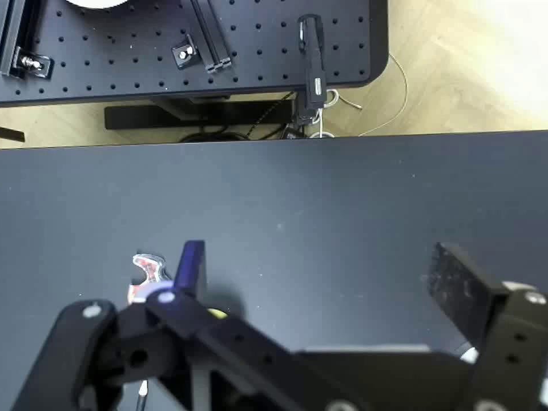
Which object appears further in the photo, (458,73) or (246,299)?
(458,73)

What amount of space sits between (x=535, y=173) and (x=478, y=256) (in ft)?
0.436

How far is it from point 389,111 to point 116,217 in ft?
2.954

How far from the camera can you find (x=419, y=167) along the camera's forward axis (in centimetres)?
58.8

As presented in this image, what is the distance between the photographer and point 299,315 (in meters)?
0.601

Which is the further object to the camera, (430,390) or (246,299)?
(246,299)

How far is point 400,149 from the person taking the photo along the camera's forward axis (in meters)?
0.585

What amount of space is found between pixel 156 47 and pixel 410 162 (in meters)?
0.365

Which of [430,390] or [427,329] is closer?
[430,390]

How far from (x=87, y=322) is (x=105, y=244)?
0.524 m

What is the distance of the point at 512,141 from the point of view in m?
0.588

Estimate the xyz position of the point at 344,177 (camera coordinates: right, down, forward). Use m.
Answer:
(0.096, -0.039, 0.586)

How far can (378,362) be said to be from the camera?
9.4 centimetres

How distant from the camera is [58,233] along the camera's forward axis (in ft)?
1.908

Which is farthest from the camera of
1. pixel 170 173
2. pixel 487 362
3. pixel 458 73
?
pixel 458 73

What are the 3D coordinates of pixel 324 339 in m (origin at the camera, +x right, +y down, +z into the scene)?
(0.071, 0.192, 0.604)

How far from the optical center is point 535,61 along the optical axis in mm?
1221

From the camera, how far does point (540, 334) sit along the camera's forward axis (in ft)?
0.318

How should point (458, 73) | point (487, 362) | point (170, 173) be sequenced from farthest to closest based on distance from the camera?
point (458, 73)
point (170, 173)
point (487, 362)

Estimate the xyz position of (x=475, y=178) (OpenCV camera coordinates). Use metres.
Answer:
(0.271, -0.037, 0.591)

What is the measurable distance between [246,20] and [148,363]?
0.473 meters

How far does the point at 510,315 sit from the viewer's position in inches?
4.12

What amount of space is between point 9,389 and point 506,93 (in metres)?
1.354
